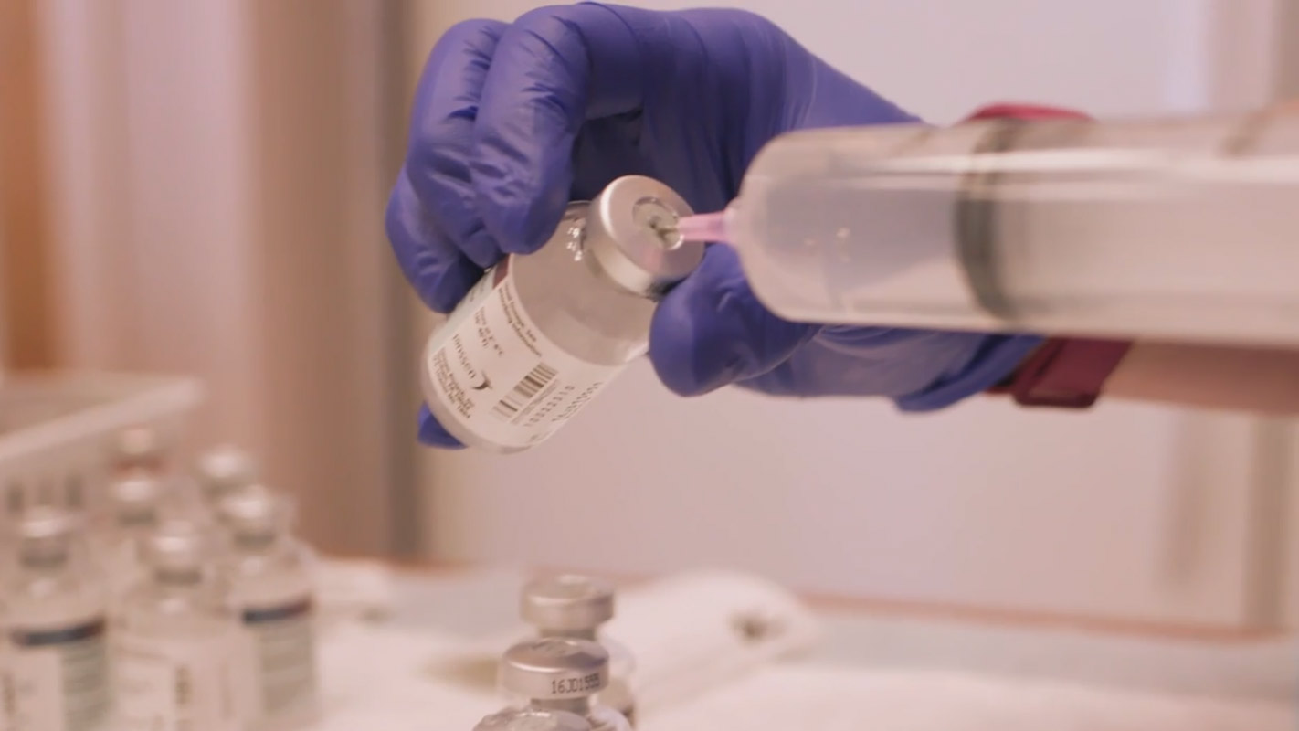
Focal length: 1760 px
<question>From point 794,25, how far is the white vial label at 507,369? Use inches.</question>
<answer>5.0 inches</answer>
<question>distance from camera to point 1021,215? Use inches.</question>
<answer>10.6 inches</answer>
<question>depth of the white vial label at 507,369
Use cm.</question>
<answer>29.7 centimetres</answer>
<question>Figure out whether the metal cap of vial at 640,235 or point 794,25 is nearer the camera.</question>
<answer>the metal cap of vial at 640,235</answer>
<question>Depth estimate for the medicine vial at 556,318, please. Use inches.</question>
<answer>11.6 inches</answer>
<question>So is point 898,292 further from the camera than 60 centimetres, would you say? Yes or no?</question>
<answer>no</answer>
